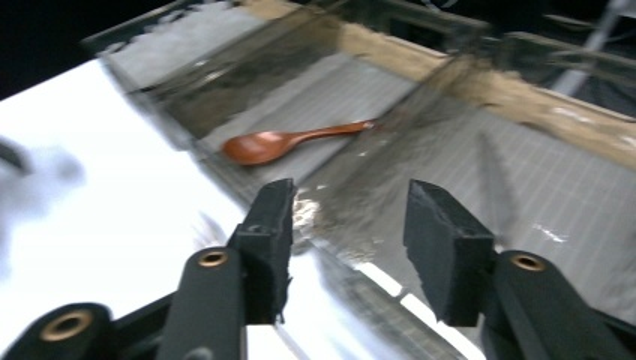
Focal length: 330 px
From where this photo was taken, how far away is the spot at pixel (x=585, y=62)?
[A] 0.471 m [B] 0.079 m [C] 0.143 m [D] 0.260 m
D
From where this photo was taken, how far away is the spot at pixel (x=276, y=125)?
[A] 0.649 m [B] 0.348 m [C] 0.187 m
B
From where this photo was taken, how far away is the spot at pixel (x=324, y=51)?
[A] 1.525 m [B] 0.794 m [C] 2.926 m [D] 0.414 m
D
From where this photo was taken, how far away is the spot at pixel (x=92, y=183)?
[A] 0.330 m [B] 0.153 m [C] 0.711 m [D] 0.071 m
A
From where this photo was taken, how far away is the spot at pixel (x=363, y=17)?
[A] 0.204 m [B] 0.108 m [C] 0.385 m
C
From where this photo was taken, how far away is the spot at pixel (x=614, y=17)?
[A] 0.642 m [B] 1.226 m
B
